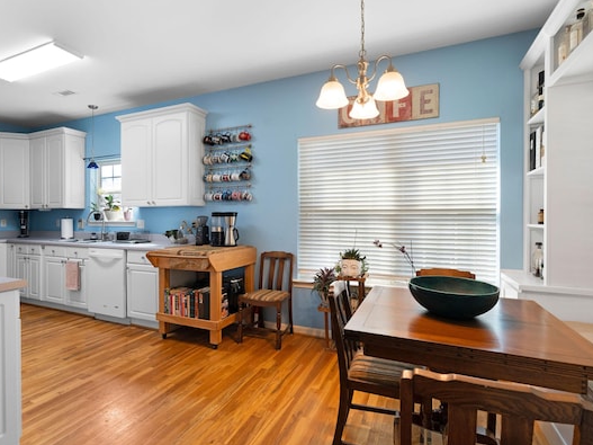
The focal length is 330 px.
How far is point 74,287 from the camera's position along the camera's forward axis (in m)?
3.84

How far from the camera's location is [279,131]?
138 inches

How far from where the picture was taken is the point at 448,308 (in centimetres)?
144

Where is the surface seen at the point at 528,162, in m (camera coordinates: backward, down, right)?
(-2.73, -0.47, 1.82)

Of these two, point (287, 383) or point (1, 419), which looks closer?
point (1, 419)

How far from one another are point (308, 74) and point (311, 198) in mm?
1262

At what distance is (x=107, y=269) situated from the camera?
3.63 meters

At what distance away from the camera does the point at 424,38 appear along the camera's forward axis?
9.19 feet

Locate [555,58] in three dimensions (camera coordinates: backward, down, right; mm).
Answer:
(-2203, -1043, 1632)

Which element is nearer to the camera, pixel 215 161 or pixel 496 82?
pixel 496 82

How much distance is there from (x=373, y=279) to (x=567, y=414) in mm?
2491

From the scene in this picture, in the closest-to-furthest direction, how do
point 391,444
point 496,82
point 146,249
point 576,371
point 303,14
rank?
point 576,371
point 391,444
point 303,14
point 496,82
point 146,249

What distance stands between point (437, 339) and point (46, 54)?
3596mm

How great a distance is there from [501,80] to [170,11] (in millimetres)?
2642

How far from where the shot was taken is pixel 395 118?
3075 mm

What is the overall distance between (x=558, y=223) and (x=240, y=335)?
103 inches

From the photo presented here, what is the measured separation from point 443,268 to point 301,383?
4.85ft

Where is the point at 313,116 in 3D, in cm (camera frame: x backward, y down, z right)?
(-336, -107, 16)

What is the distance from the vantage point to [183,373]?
99.7 inches

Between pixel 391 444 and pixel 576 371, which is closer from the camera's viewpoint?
pixel 576 371

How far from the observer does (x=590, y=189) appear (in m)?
2.15

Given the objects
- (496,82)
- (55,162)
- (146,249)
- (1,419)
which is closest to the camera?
(1,419)

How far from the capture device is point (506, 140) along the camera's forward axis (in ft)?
9.19
